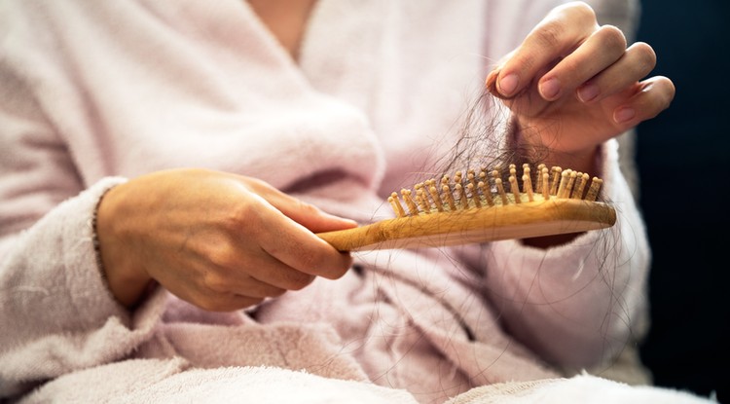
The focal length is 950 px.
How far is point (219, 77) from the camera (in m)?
0.785
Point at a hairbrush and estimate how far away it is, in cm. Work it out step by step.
Location: (484, 210)
Endpoints: (317, 234), (598, 196)
Apparent span = √((598 - 317)² + (234 - 196)²) = 284 px
Actual span ≈ 16.0 cm
Depth = focal length · actual span / apparent span = 950 · 16.0 / 284 = 53.5 cm
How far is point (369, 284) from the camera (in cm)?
74.2
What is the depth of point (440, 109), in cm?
78.1
